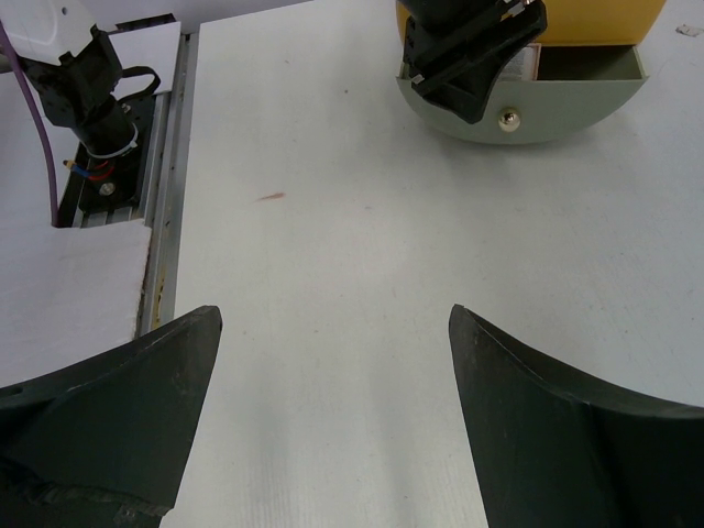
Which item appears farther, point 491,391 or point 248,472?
point 248,472

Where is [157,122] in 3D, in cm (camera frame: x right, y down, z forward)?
(-25.9, -19.7, 56.9)

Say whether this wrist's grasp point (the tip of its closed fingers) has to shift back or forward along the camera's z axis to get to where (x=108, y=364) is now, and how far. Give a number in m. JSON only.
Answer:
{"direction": "back", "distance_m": 0.057}

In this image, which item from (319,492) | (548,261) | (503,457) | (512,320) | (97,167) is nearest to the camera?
(503,457)

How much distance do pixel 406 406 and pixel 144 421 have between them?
26.8 centimetres

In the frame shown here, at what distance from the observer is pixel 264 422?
345mm

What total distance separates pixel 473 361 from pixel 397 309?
0.26 m

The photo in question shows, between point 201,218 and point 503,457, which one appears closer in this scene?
point 503,457

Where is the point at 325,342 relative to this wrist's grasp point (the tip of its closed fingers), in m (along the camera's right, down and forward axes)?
(-0.018, 0.046, 0.227)

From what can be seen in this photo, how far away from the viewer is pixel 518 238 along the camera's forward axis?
0.41 m

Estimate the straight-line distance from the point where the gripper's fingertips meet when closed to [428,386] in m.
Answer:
0.22

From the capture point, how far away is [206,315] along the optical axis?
0.448ft

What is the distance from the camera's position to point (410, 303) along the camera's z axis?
15.21 inches

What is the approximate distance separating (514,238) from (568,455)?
1.196 feet

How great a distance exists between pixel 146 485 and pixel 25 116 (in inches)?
28.72

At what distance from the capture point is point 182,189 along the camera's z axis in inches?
19.76

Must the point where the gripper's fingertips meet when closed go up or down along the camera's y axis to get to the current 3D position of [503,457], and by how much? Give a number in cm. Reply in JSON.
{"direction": "down", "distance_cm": 2.7}

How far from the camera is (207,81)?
607 millimetres

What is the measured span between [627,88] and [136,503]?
17.53 inches

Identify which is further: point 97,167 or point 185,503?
point 97,167

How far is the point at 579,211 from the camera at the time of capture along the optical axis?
41.6cm

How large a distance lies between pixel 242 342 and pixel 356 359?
105 mm

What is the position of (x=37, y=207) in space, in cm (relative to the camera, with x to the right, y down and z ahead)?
(-38.0, -7.6, 51.4)

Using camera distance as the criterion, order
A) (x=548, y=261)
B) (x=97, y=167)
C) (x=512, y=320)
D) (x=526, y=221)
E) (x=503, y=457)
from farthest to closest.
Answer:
(x=97, y=167) > (x=526, y=221) > (x=548, y=261) > (x=512, y=320) > (x=503, y=457)

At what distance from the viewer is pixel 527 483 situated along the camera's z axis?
86 millimetres

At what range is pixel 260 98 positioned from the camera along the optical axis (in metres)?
0.57

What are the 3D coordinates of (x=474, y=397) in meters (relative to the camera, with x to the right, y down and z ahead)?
(0.035, 0.036, 0.121)
